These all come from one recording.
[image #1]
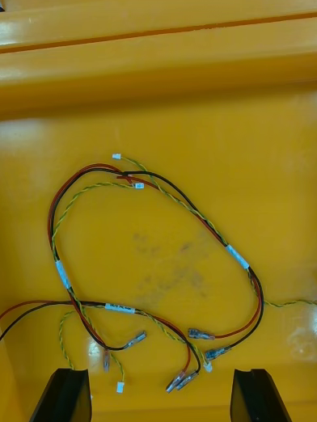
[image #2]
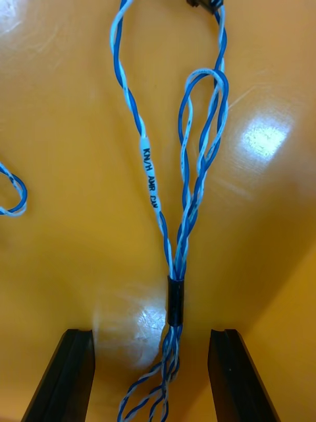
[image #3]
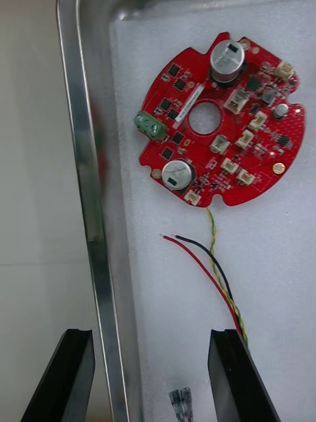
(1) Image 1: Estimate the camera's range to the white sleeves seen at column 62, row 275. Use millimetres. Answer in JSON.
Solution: {"answer_mm": 243}
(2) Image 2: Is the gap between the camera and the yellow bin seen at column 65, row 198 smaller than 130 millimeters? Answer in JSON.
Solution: {"answer": true}
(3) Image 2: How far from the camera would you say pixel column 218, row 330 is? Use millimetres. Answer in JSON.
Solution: {"answer_mm": 105}
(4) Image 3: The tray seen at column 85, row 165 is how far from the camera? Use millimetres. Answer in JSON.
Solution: {"answer_mm": 136}
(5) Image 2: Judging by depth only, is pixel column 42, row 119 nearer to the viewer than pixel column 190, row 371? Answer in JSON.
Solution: {"answer": true}
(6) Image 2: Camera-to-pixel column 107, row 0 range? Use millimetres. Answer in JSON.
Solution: {"answer_mm": 65}
